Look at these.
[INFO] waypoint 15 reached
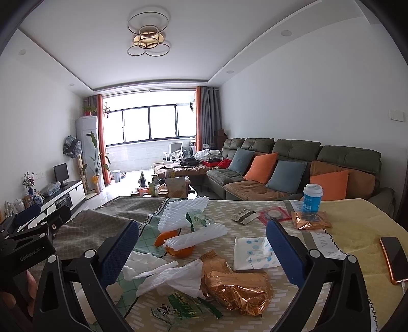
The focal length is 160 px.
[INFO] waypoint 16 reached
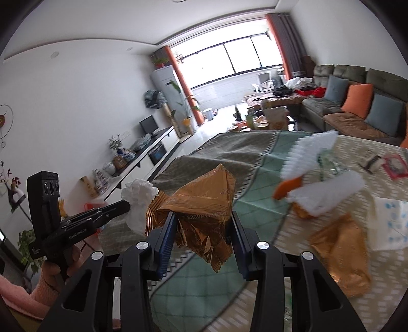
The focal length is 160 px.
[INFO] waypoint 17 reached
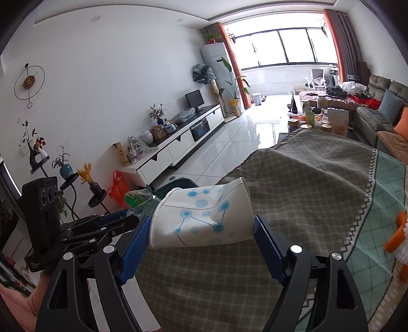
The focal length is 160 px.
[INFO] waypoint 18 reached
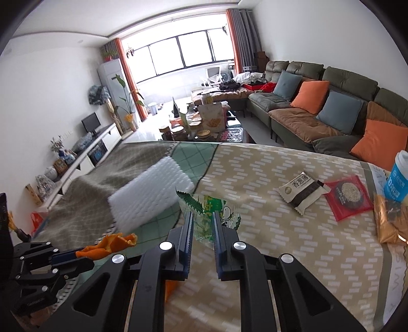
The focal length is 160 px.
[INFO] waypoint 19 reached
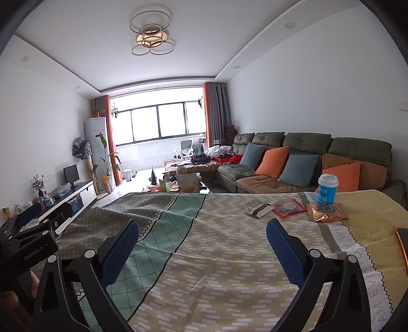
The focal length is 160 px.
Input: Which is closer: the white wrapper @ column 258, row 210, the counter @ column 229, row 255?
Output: counter
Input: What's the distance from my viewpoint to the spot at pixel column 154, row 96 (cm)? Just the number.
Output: 409
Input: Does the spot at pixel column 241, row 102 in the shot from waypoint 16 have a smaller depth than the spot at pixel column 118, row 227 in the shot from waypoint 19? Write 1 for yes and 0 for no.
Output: 0
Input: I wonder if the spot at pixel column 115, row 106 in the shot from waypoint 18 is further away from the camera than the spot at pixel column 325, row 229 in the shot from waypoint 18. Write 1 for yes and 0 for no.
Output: 1
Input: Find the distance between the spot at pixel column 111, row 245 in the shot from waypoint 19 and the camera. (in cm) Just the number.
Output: 7
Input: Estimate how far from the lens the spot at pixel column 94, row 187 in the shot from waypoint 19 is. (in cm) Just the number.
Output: 264
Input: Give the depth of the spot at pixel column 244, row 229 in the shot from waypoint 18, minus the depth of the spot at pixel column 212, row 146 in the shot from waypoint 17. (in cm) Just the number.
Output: -207
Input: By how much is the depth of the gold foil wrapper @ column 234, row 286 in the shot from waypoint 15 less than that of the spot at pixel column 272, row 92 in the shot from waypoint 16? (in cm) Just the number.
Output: 229
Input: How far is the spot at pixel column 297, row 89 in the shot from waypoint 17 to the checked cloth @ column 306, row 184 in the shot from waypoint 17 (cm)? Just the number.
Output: 466
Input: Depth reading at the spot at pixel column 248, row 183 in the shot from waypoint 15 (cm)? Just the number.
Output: 172
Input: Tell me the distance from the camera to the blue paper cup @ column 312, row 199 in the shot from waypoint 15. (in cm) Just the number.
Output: 33
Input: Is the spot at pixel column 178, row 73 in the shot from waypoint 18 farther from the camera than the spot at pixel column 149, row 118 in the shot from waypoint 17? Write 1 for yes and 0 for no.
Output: 1
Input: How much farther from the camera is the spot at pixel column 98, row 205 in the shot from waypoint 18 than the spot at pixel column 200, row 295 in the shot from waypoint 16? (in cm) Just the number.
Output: 9
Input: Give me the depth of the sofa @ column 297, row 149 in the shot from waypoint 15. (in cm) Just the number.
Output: 149
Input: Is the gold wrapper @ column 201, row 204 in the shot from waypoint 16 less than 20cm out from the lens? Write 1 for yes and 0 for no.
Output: 1
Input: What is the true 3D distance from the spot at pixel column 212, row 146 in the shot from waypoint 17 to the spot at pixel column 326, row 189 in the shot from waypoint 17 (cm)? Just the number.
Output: 211
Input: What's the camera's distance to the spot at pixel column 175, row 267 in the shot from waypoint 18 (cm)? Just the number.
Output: 7
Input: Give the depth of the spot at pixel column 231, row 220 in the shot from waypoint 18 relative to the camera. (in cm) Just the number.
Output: 15
